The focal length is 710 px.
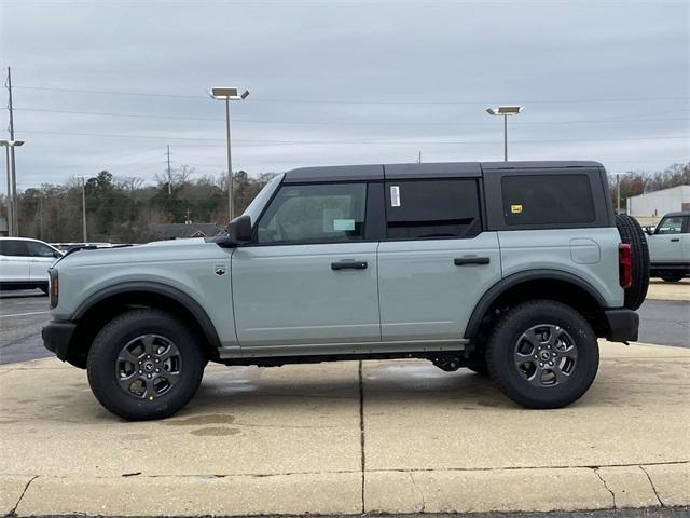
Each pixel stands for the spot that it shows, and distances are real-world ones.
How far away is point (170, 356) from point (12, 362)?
4613 mm

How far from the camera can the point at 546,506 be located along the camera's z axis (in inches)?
157

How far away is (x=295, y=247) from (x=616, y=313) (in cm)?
258

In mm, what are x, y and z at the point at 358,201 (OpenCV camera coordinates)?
(108, -463, 5734)

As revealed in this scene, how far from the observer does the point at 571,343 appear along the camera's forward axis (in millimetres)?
5656

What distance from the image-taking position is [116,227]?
73.2 meters

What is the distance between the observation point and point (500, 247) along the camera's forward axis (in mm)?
5637

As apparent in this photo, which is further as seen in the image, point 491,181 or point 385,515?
point 491,181

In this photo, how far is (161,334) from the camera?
18.0ft

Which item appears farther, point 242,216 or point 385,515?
point 242,216

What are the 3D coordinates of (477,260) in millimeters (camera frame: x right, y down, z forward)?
(1031, 13, 5578)

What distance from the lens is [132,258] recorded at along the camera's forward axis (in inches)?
218

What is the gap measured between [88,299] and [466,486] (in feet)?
10.3

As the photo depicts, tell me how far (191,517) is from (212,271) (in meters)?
2.10

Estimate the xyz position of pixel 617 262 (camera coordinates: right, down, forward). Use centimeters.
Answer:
(215, 3, 565)

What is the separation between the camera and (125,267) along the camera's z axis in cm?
552

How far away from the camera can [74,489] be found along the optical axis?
413 cm

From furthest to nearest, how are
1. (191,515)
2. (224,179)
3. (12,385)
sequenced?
(224,179) > (12,385) > (191,515)

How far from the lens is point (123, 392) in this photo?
5484 millimetres

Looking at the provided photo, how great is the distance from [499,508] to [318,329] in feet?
6.86

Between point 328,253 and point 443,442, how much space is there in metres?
1.69

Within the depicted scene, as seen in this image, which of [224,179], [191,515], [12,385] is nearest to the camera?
[191,515]

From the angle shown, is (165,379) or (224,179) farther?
(224,179)
